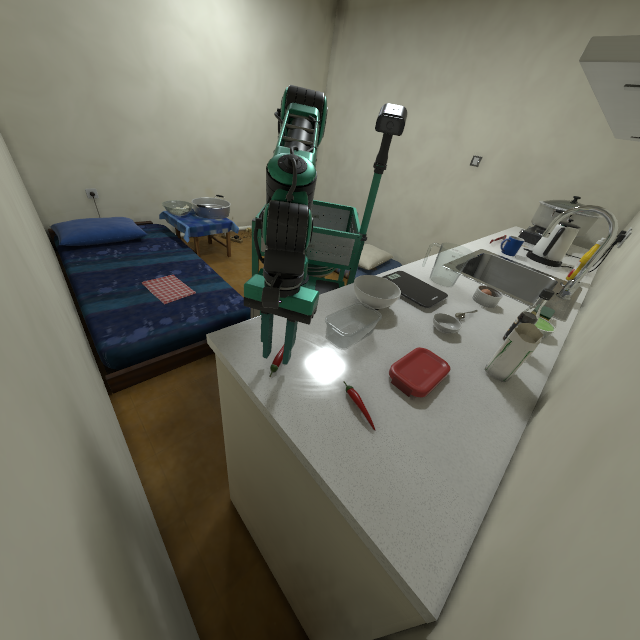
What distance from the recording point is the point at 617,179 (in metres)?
1.957

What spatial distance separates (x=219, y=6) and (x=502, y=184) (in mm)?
3014

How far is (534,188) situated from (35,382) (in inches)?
125.58

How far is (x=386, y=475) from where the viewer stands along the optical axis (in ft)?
1.462

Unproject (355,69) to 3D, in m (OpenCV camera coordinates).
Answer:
(0.412, -2.909, 3.098)

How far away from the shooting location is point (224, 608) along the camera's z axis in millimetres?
906

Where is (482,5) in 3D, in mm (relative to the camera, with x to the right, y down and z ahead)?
(1329, -2572, 2182)

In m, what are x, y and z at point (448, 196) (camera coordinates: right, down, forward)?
(1.351, -1.299, 2.806)

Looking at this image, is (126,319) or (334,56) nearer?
(126,319)

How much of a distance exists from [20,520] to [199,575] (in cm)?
114.0

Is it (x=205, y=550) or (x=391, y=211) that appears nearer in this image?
(x=205, y=550)

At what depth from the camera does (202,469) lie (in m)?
1.234

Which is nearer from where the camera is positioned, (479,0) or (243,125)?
(479,0)

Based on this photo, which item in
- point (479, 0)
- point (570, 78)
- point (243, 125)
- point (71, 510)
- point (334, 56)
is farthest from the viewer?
point (334, 56)

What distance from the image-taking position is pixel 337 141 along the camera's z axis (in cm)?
357.4

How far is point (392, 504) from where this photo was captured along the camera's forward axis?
1.352 feet

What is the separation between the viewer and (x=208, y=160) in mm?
2978

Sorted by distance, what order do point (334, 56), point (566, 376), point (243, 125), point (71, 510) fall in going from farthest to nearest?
point (334, 56) → point (243, 125) → point (566, 376) → point (71, 510)

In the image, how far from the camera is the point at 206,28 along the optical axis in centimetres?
240.9

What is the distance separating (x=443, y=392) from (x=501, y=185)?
269.9cm

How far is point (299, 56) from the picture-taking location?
3.042 meters

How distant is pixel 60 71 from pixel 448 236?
3609 mm

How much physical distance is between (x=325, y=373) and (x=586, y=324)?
781mm
